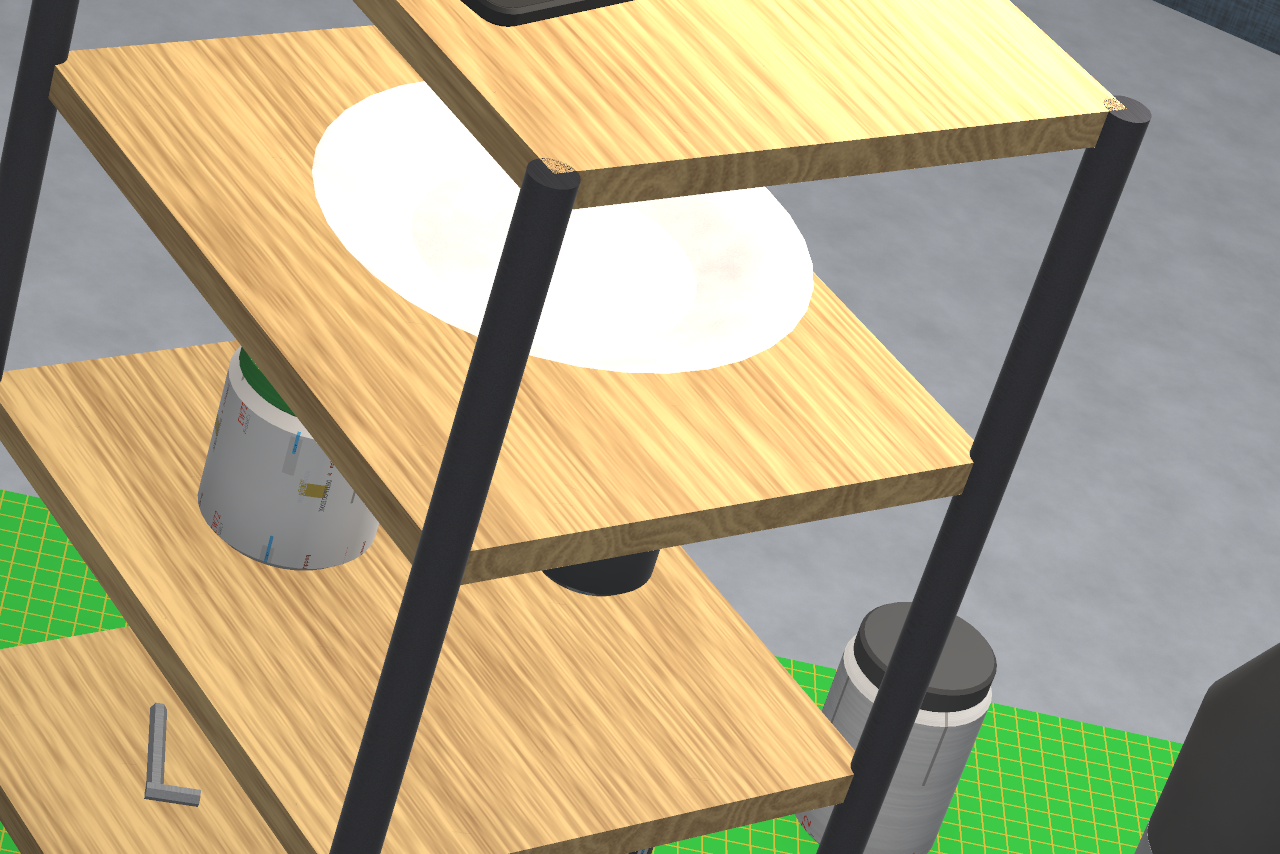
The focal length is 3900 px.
Out of pixel (823, 641) and pixel (333, 624), which is closer in?
a) pixel (333, 624)
b) pixel (823, 641)
a) pixel (333, 624)
Is it pixel (331, 15) or the plate near (610, 261) that's closer to the camera?
a) pixel (331, 15)
b) the plate near (610, 261)
b) the plate near (610, 261)
Which is the closer of the two, the hex key near (158, 764) or pixel (272, 301)?
a) the hex key near (158, 764)
b) pixel (272, 301)
b) pixel (272, 301)
